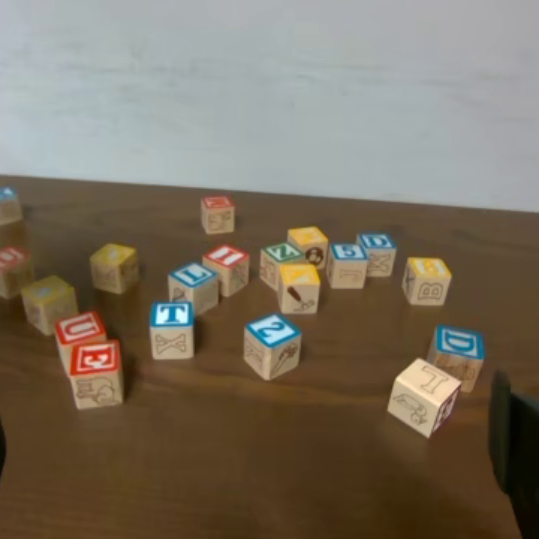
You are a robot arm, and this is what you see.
(1) After mirroring the image left-to-right, would the blue-edged cube seen at (172, 315) sit to the left or right of the block seen at (424, 387)?
Solution: right
(2) To reach the blue-edged cube seen at (172, 315) from the image centre, should the gripper move away from or towards the image's left edge?
Solution: towards
